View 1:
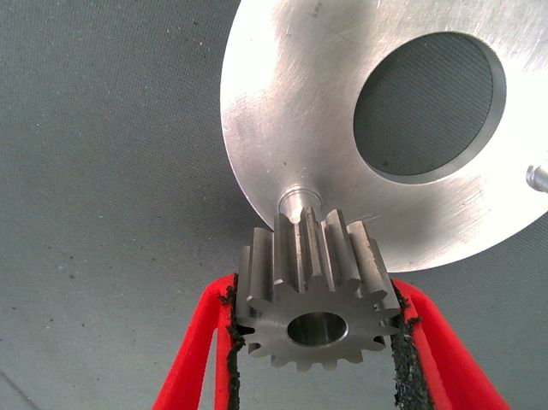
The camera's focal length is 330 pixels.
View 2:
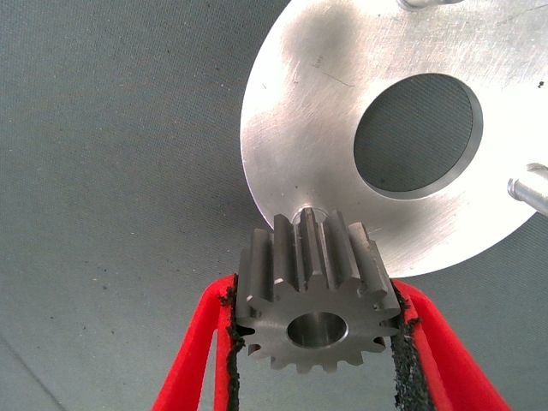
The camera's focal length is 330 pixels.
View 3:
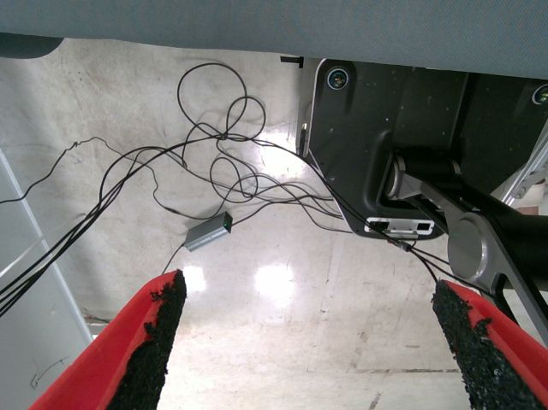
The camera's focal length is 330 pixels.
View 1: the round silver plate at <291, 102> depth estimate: 0.109 metres
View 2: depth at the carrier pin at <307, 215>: 0.091 metres
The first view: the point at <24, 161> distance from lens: 0.120 metres
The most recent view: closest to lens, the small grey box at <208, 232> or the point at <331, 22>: The point at <331, 22>
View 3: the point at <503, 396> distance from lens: 0.069 metres
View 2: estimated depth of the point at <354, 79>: 0.119 metres
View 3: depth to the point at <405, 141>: 0.893 metres
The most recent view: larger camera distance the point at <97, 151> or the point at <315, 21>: The point at <97, 151>
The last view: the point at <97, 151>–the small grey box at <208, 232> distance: 0.508 metres
